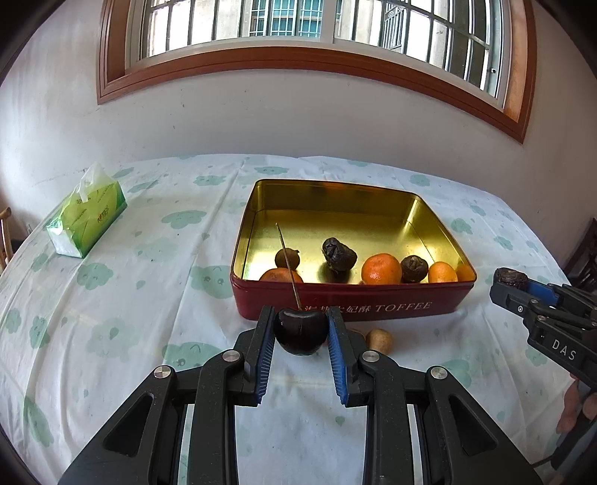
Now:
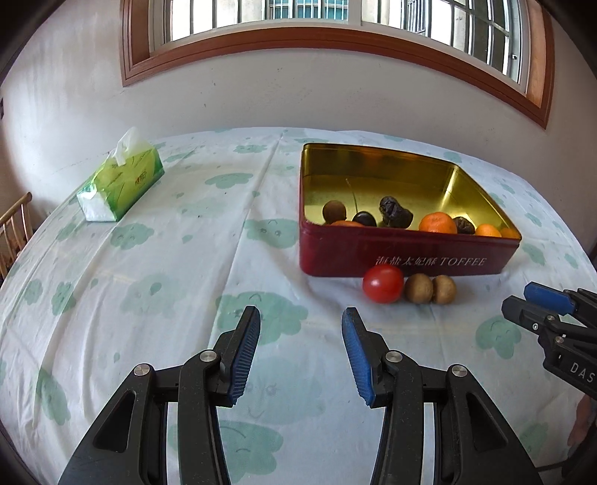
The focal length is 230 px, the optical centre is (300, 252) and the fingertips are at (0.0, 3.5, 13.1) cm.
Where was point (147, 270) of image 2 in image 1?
[107, 314]
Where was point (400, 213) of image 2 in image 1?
[341, 257]
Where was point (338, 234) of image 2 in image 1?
[267, 289]
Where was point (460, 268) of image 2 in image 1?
[403, 312]
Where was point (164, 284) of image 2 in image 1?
[121, 330]
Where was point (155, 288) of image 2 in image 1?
[114, 333]
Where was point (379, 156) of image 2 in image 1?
[334, 189]
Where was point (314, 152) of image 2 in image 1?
[267, 188]
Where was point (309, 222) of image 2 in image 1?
[237, 277]
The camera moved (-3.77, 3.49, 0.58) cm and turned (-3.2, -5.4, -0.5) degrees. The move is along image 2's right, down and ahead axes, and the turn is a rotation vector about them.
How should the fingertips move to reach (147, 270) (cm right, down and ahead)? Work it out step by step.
Same point in image 1: (107, 314)
Lens distortion: too large to triangulate
Depth ≈ 18.4 cm
Right of the camera ≈ -14.6 cm
Down from the camera ≈ 1.7 cm
From the fingertips = (right, down, depth) - fingertips = (-14.6, 1.7, 18.4) - (0.0, 3.5, 13.1) = (-14.6, -1.8, 5.3) cm
If I closed now, would that point be between the fingertips? no
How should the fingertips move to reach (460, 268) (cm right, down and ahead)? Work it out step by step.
Same point in image 1: (403, 312)
Lens distortion: too large to triangulate
Depth ≈ 17.8 cm
Right of the camera ≈ 15.2 cm
Down from the camera ≈ 1.5 cm
From the fingertips = (right, down, depth) - fingertips = (15.2, 1.5, 17.8) - (0.0, 3.5, 13.1) = (15.2, -2.0, 4.7) cm
If I closed now, would that point be between the fingertips? no
